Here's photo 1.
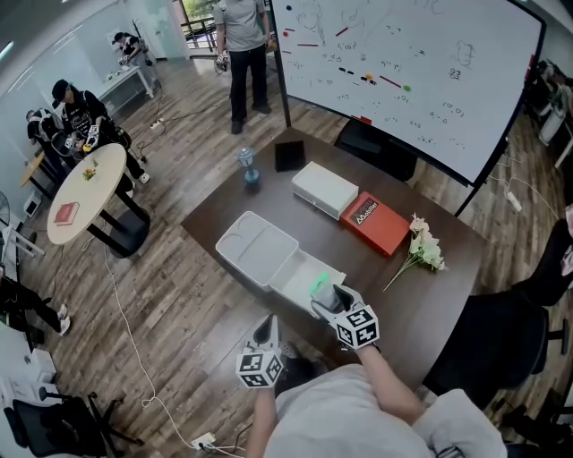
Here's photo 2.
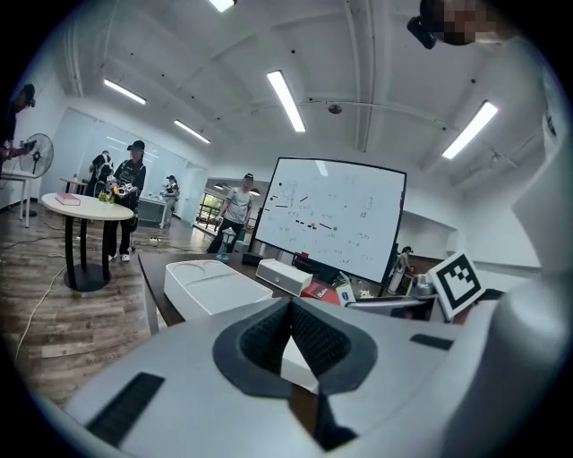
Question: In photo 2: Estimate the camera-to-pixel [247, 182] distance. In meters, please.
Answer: 2.21 m

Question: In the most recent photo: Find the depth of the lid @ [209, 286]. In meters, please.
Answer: 0.29 m

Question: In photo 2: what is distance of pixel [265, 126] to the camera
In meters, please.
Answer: 3.24 m

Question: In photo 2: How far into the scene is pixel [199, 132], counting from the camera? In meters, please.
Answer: 3.00 m

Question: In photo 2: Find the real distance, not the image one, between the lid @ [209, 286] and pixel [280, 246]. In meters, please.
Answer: 0.90 m

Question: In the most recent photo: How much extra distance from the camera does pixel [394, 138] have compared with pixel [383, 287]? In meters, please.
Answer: 1.30 m

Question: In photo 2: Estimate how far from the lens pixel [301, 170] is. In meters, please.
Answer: 1.20 m

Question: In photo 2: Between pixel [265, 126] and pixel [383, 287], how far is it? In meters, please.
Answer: 4.33 m

